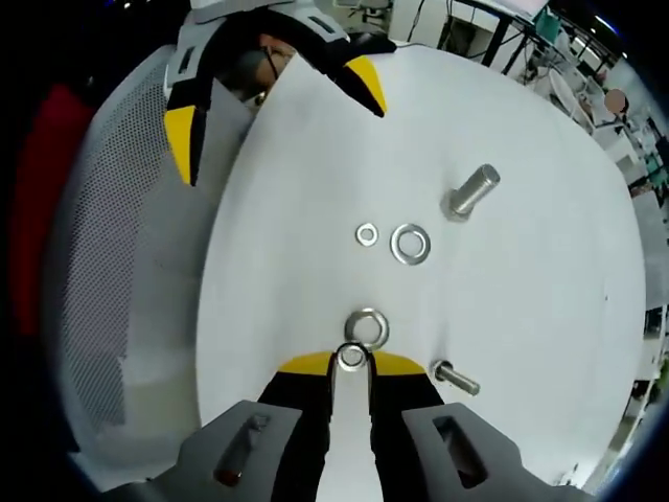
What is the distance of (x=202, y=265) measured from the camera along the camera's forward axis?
198 millimetres

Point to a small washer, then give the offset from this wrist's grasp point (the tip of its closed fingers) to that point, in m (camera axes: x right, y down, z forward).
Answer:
(352, 357), offset (0.002, 0.001, 0.000)

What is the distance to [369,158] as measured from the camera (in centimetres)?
20.6

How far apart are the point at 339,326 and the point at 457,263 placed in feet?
0.39

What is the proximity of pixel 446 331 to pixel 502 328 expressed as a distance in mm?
65

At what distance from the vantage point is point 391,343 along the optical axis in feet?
0.55

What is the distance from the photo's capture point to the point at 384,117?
220 mm

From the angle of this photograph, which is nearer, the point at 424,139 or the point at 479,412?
the point at 479,412

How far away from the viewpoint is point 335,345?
16.7 cm

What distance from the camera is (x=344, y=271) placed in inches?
7.12

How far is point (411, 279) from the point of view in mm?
178

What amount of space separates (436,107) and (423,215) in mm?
171

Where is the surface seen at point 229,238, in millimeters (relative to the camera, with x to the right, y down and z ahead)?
(-107, -14, 190)

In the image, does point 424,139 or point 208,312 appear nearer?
point 208,312

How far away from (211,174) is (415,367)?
0.25 metres

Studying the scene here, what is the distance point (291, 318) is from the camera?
0.568 ft

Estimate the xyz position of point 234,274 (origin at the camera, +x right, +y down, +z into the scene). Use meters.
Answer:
(-0.097, 0.018, 0.183)
